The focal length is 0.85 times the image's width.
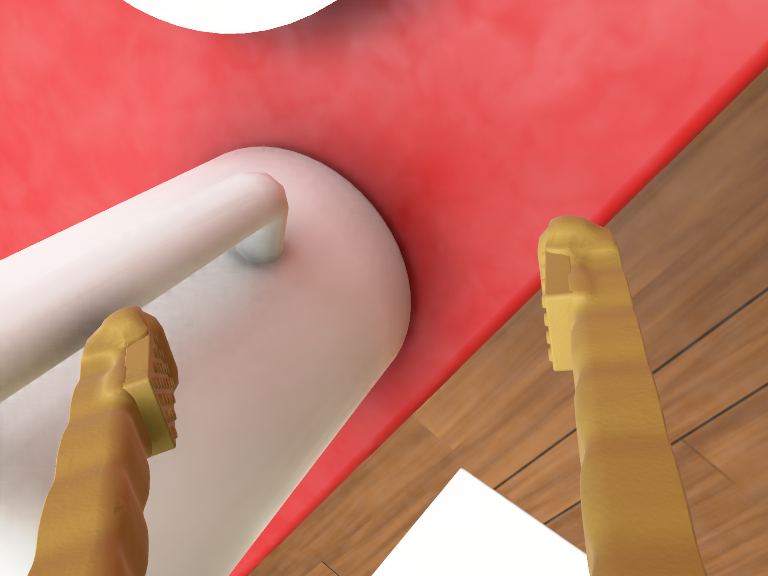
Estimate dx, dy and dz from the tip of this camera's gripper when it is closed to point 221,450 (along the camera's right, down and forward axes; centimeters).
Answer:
(-5.2, 5.6, 7.0)

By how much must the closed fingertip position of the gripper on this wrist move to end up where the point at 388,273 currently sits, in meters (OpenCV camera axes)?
(0.010, -0.012, 0.186)

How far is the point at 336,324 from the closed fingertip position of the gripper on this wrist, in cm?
14.1

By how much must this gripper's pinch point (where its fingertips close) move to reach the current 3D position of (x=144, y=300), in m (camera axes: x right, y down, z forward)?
(-0.061, -0.001, 0.016)

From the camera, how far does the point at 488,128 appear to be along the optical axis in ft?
1.063

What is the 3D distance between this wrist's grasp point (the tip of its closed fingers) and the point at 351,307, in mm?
152

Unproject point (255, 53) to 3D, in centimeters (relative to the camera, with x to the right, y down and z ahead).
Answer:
(-7.0, -12.8, 36.1)

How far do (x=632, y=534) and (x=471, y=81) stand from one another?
0.274m

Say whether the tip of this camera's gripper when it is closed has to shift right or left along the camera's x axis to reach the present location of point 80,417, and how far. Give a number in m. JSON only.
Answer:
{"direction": "left", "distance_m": 0.052}

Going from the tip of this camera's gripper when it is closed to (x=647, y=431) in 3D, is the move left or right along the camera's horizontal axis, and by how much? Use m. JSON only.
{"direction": "right", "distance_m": 0.044}

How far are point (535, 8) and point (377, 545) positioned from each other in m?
1.693

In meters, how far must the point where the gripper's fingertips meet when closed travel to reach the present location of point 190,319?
0.104

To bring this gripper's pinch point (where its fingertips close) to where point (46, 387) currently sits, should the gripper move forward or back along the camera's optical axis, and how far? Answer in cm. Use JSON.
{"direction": "forward", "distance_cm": 3.4}

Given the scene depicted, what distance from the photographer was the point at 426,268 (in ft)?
1.237

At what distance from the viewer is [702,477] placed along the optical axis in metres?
1.246

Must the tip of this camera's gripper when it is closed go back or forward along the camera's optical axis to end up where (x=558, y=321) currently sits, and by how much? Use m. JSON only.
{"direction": "back", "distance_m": 0.039}

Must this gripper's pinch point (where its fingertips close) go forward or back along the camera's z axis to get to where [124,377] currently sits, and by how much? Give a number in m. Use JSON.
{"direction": "back", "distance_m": 0.036}

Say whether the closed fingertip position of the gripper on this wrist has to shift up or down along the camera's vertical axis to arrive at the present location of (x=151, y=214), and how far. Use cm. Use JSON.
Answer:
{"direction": "up", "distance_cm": 3.7}

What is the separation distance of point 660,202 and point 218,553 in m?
0.976

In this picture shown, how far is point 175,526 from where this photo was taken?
0.222 m
